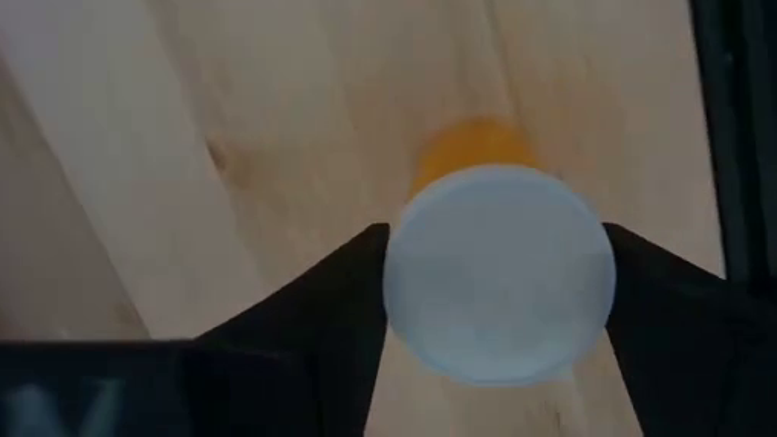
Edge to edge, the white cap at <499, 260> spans 1.6 inches.
